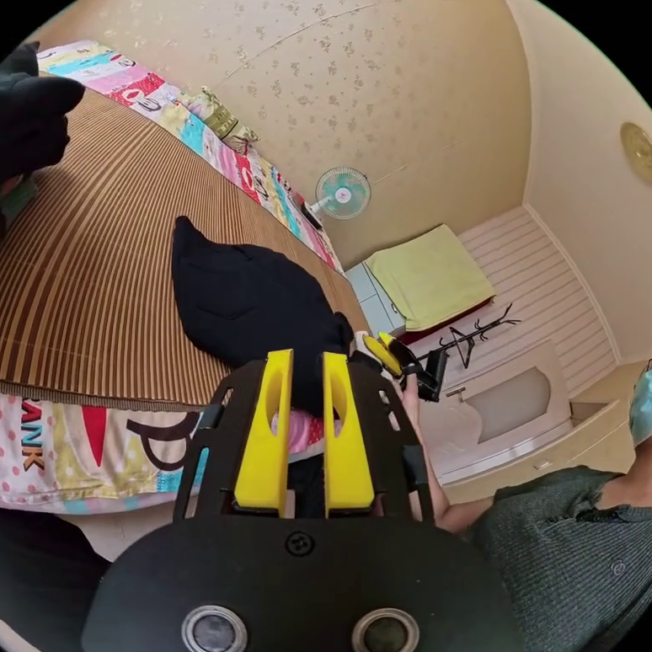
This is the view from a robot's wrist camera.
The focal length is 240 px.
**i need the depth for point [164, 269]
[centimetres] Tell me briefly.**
From where the picture was taken, point [164, 269] is about 39 centimetres away.

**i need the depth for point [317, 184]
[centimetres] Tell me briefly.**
From where the picture was taken, point [317, 184] is about 184 centimetres away.

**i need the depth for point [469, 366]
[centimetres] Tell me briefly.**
From where the picture was taken, point [469, 366] is about 261 centimetres away.

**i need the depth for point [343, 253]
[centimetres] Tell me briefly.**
From where the picture was taken, point [343, 253] is about 290 centimetres away.

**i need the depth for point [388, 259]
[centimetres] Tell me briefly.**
From where the picture was taken, point [388, 259] is about 294 centimetres away.

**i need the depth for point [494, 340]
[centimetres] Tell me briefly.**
From where the picture was taken, point [494, 340] is about 254 centimetres away.

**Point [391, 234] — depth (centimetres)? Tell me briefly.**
The range from the camera to point [391, 234] is 286 centimetres.

